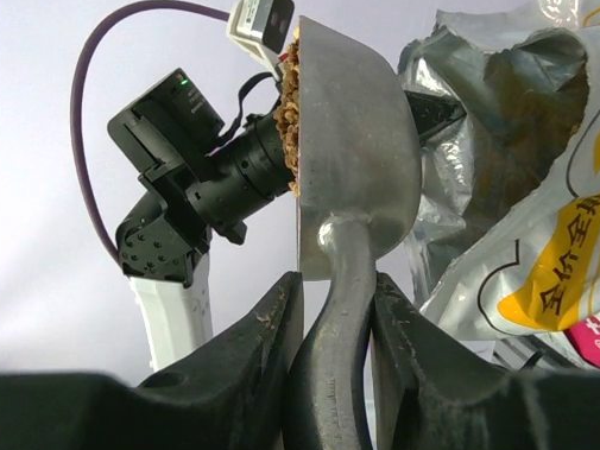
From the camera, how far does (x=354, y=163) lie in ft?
0.491

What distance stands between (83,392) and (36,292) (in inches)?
36.61

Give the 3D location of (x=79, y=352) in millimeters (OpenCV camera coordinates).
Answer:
(-359, 208, 868)

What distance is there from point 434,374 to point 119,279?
84.0 centimetres

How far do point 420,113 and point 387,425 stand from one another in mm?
289

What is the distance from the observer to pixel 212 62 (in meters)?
0.809

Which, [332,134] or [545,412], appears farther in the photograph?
[332,134]

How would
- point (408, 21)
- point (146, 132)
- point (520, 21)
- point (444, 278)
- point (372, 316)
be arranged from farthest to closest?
point (408, 21)
point (146, 132)
point (520, 21)
point (444, 278)
point (372, 316)

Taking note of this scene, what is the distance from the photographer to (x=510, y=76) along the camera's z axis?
345mm

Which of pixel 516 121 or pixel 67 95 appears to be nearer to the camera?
pixel 516 121

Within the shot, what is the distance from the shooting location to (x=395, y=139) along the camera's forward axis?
156 millimetres

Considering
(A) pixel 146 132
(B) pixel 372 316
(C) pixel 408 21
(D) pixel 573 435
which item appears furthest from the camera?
(C) pixel 408 21

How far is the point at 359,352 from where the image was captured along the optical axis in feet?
0.348

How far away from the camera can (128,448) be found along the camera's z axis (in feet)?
0.131

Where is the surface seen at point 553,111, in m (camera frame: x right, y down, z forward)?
(0.187, -0.084, 0.365)

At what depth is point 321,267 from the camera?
149mm

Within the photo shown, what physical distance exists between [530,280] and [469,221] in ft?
0.303

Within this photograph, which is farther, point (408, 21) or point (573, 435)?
point (408, 21)

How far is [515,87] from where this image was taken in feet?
1.159

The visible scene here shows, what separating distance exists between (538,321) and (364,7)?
0.682m

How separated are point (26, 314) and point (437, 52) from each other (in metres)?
0.794

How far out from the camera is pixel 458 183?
1.159 ft

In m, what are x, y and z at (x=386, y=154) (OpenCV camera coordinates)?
(0.027, -0.021, 0.154)
